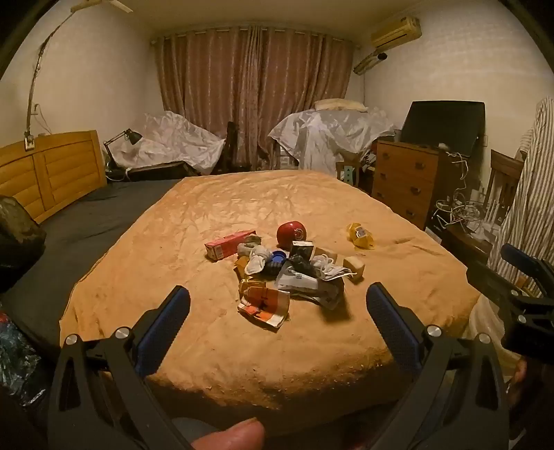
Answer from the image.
The distance separating the red round can at pixel (291, 233) and the orange-white wrapper at pixel (265, 306) is roughly 0.217 m.
The distance separating the orange blanket at pixel (242, 207) and the yellow wrapper at pixel (360, 235) is roughly 0.471 m.
The distance separating the red carton at pixel (228, 244) and point (417, 202) is roughly 1.366 m.
The distance separating point (364, 385) and point (342, 88) is roughly 3.132 m.
The distance separating point (282, 92) and point (240, 101) is roughly 0.539 m.
